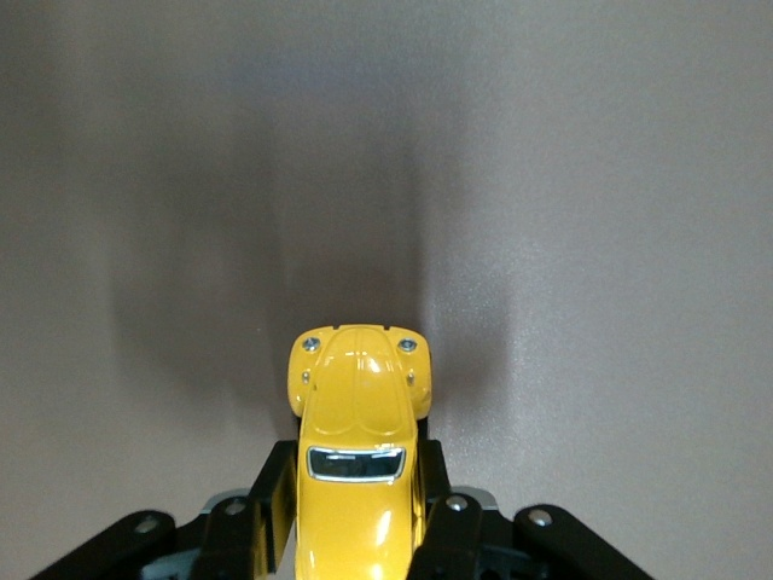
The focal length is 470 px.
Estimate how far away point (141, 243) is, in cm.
16.4
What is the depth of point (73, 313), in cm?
16.8
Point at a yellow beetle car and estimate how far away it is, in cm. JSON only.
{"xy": [358, 377], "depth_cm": 13.8}
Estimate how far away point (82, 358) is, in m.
0.170
